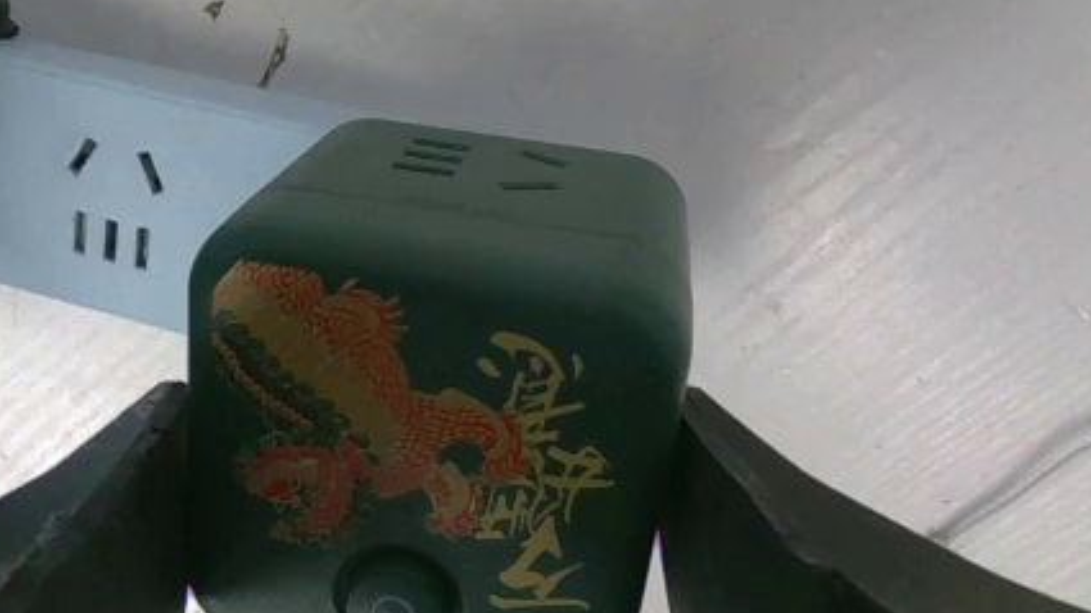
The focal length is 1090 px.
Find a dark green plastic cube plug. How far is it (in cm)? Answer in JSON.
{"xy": [445, 283], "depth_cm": 11.3}
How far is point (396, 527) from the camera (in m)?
0.122
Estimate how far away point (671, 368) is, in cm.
11.4
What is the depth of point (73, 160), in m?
0.190
